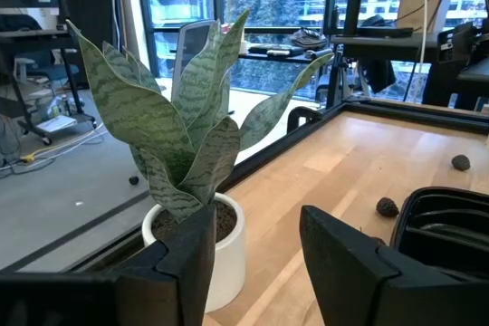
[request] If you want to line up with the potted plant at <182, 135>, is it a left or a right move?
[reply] Left
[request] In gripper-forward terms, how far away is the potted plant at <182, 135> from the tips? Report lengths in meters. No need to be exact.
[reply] 0.09m
